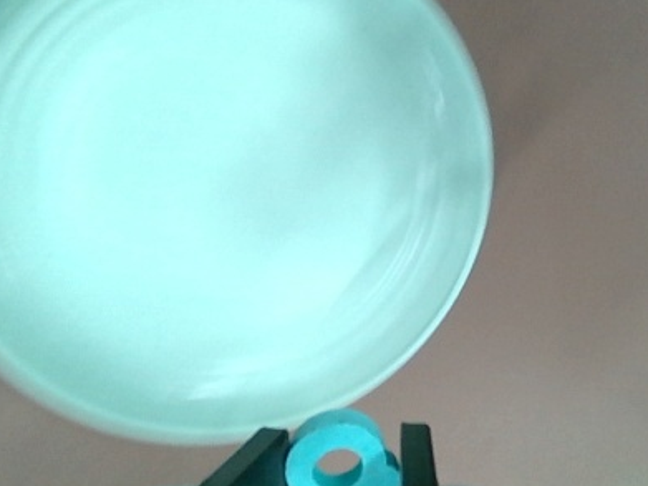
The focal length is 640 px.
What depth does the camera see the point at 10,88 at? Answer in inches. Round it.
Estimated at 9 inches.
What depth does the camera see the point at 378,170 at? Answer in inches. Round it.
Estimated at 10 inches.
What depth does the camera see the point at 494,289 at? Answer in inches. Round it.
Estimated at 12 inches.
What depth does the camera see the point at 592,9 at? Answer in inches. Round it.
Estimated at 10 inches.
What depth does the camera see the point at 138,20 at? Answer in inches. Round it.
Estimated at 9 inches.
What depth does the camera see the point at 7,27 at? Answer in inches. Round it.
Estimated at 8 inches.
